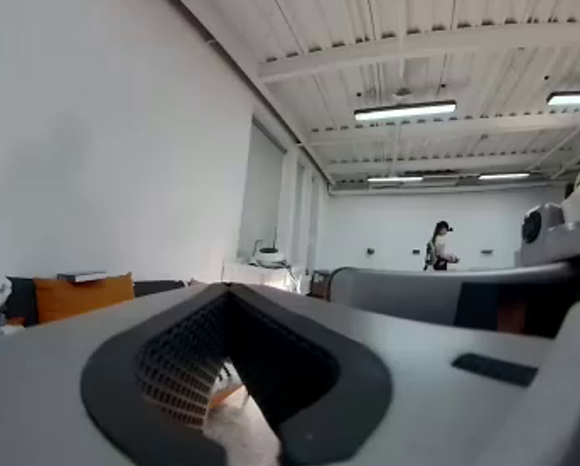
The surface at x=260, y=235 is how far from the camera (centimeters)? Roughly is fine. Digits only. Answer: 366
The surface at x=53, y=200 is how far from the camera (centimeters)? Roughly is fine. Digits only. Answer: 87
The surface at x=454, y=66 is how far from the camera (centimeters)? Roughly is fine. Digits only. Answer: 229
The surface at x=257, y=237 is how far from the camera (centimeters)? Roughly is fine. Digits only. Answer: 353
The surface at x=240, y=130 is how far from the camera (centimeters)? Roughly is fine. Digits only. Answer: 246
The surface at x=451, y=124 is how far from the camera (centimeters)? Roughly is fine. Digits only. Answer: 360
